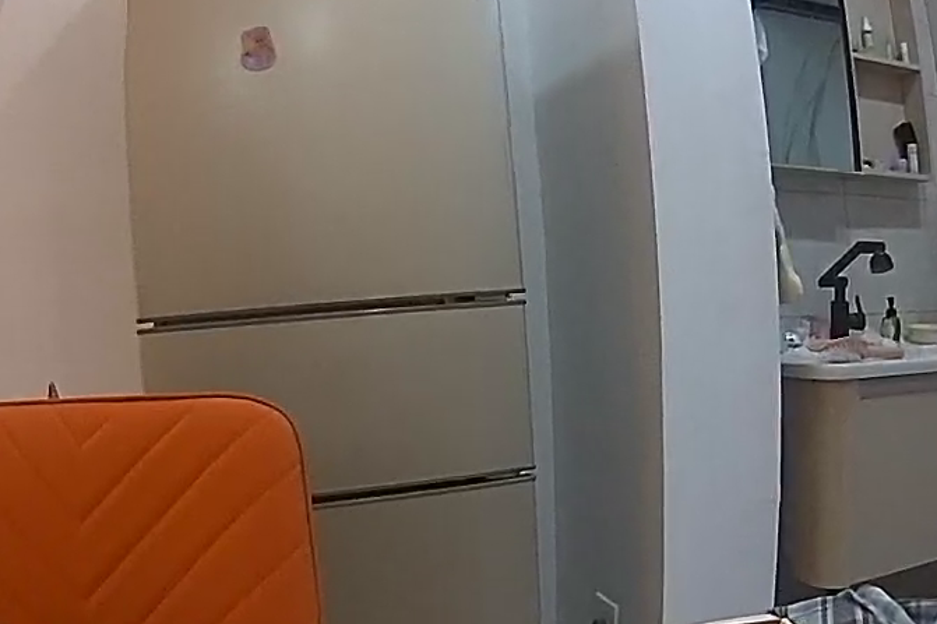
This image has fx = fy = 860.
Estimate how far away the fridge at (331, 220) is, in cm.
113.7
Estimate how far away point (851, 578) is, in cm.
143.6
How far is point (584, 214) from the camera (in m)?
1.517
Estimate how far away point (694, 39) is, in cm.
127.6
